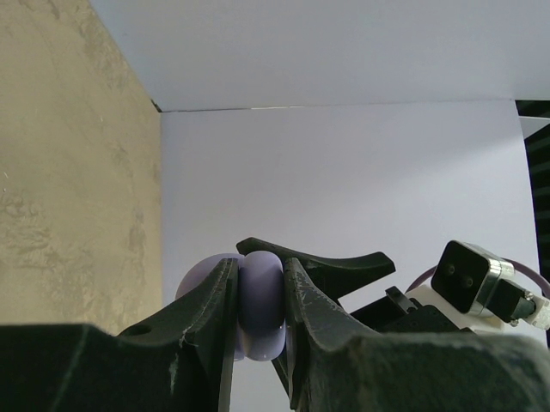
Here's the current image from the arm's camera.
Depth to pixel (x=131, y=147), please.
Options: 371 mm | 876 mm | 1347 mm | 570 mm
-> 570 mm
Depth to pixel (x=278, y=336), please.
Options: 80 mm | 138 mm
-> 138 mm
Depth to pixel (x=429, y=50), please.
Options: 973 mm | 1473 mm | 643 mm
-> 643 mm
